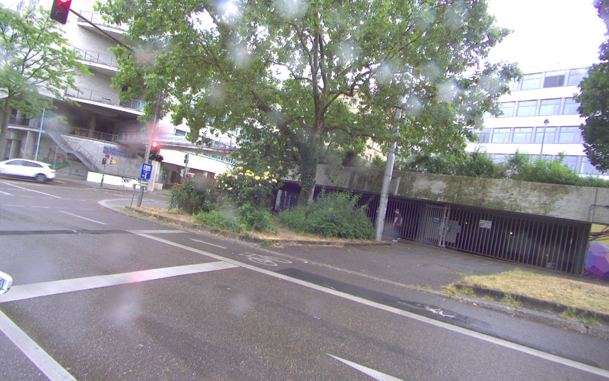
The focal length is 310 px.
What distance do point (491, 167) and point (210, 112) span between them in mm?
14787

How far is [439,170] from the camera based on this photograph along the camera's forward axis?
61.1 feet

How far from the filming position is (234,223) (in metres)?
10.5

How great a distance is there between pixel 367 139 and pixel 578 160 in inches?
1512

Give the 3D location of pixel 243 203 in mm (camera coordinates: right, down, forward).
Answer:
(-2264, 170, 11330)

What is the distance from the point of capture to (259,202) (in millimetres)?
11472

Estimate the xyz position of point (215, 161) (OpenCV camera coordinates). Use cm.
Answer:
(-1287, -516, 4449)

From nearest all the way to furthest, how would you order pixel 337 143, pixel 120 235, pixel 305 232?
pixel 120 235
pixel 305 232
pixel 337 143

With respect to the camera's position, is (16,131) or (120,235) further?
(16,131)

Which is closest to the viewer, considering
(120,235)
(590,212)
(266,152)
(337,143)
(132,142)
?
(120,235)

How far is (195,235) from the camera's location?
385 inches

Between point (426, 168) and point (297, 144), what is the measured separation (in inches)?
332

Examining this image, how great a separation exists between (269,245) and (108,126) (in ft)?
178

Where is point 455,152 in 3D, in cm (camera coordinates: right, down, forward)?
(579, -175, 1215)

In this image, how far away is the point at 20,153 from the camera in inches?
1614

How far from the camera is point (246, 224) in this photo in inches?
431

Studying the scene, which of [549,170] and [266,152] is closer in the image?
[549,170]

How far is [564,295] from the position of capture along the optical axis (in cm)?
698

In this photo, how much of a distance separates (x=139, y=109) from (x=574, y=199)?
4094cm

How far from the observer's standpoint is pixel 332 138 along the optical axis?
74.2 ft

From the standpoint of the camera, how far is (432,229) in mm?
19176

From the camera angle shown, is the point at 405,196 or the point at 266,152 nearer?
the point at 405,196

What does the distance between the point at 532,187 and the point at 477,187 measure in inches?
93.9
